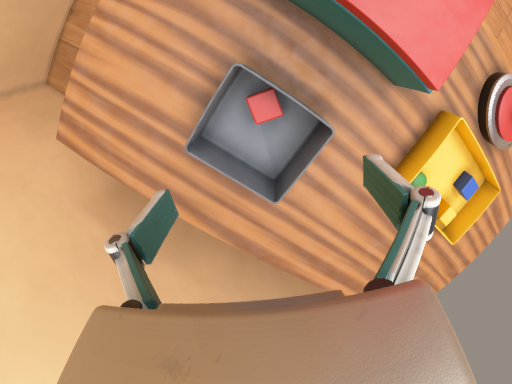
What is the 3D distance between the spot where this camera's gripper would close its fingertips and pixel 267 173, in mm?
301

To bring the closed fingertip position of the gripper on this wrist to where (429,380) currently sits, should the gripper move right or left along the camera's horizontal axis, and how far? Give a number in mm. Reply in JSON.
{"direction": "right", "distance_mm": 24}

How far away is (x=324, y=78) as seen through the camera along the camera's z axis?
38.1cm

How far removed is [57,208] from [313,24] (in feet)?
3.116

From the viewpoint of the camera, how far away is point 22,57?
2.477 feet

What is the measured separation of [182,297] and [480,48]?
1.111 metres

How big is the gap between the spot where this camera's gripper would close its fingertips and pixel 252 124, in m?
0.280

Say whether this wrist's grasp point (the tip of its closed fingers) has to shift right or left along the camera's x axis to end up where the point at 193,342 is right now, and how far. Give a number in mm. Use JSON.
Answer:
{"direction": "left", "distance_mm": 20}

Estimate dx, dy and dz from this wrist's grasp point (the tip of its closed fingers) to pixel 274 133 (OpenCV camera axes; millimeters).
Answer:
(27, -103, 260)

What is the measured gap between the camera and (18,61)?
742 millimetres

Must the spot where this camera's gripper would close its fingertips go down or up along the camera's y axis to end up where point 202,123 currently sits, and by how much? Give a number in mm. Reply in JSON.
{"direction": "up", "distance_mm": 107}

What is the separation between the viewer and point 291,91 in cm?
39.6

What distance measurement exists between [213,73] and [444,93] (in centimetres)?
46.7

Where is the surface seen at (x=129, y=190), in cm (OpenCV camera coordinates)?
(-56.6, -0.7, 97.8)

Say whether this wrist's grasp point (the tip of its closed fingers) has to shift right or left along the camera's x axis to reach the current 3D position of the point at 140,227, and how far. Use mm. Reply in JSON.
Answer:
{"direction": "left", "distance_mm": 77}

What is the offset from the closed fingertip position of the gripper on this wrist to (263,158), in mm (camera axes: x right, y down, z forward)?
(8, -60, 284)

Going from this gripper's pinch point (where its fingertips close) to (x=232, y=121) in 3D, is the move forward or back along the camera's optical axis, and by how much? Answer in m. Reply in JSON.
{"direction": "forward", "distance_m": 0.252}

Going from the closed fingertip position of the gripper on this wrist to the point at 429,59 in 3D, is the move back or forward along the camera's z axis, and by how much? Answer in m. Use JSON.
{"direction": "forward", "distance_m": 0.051}

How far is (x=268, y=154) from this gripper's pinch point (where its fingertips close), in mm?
288

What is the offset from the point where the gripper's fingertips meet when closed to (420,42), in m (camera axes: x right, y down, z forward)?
(0.203, -0.187, 0.043)
